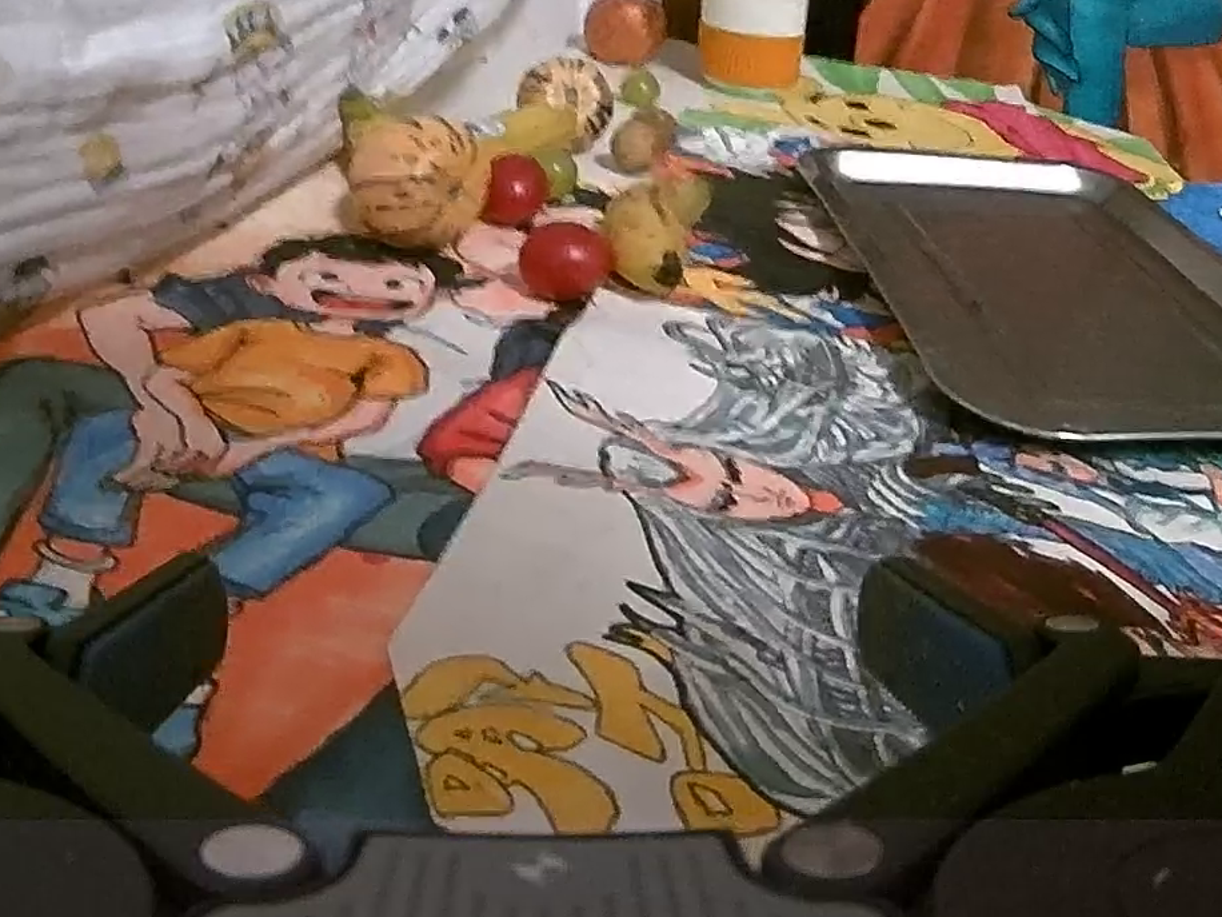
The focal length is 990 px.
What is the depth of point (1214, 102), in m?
0.879
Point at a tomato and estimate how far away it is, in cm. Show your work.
Position in the image: (566, 263)
Opposite edges: (518, 262), (613, 262)
Size in the image = 613 - 518 = 95 px
Real size ≈ 3.4 cm
Depth = focal length · real size / size in the image = 990 · 3.4 / 95 = 35.4 cm
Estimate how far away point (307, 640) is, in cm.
18.7
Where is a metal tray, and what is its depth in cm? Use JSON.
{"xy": [1047, 294], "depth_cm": 39.6}
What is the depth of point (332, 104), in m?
0.399
